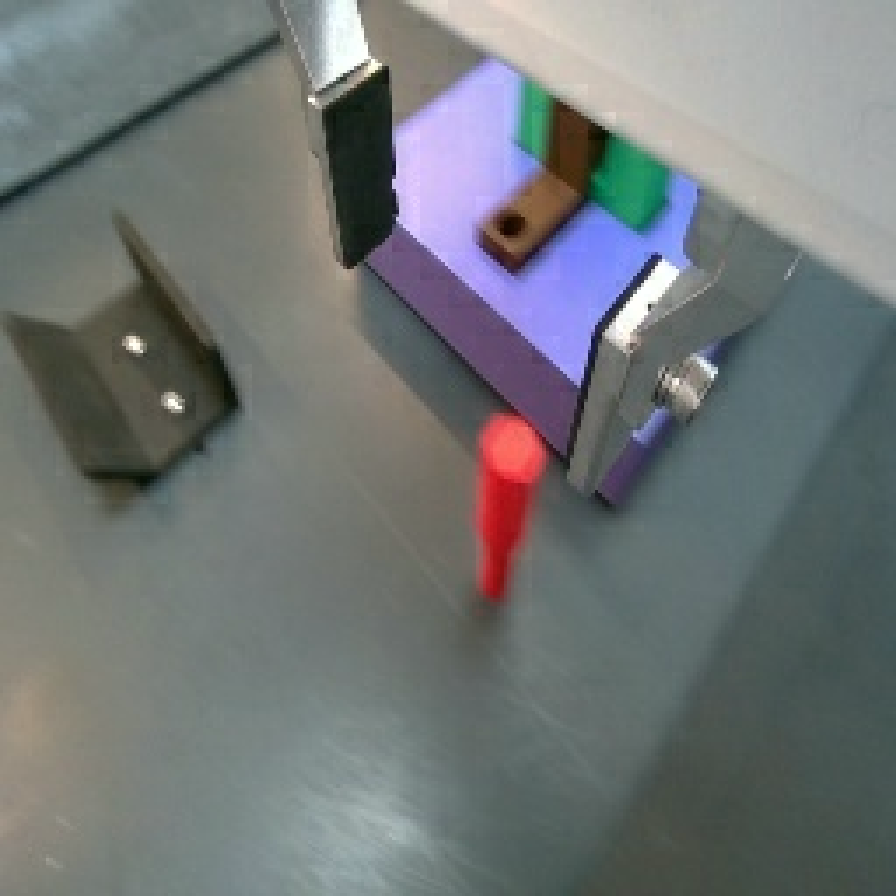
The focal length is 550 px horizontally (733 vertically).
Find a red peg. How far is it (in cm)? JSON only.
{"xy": [512, 456], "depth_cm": 20.8}
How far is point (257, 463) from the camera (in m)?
0.327
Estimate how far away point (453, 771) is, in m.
0.255
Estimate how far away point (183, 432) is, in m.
0.331
